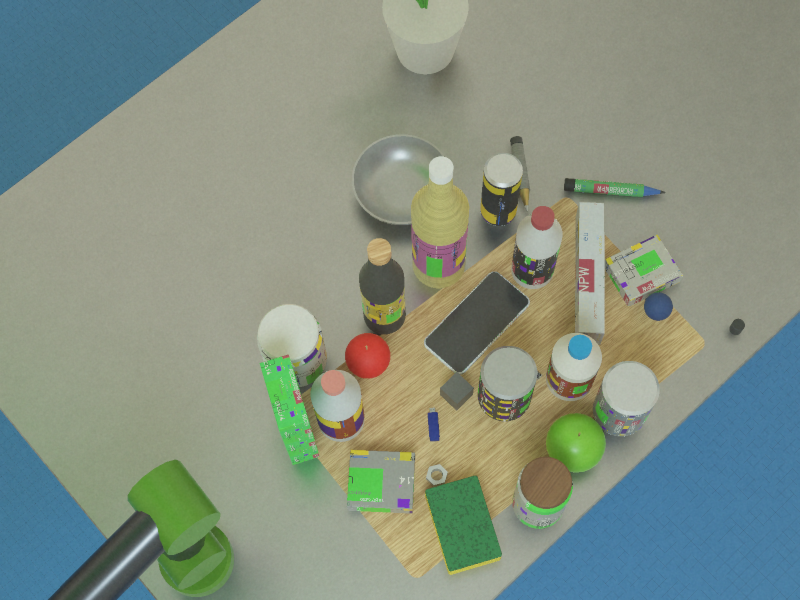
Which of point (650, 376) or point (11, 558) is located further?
point (11, 558)

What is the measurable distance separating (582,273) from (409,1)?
18.69 inches

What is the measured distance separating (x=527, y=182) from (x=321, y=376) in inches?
17.74

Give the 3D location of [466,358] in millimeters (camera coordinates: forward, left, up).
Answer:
(1775, -92, -81)

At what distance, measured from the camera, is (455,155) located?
1.900 meters

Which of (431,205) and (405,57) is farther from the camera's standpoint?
(405,57)

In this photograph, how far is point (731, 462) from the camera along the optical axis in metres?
2.451

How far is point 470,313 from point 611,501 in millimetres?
787

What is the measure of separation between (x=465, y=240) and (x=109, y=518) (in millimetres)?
606

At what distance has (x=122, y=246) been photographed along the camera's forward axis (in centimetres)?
185.7

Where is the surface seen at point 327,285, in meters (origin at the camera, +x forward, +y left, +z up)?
(1.828, 0.104, 0.021)

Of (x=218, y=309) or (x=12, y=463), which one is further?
(x=12, y=463)

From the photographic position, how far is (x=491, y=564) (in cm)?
167.9

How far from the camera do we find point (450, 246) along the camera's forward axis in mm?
1691

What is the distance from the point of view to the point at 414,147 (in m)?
1.882

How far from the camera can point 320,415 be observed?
64.89 inches

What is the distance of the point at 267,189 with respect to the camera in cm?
188.6
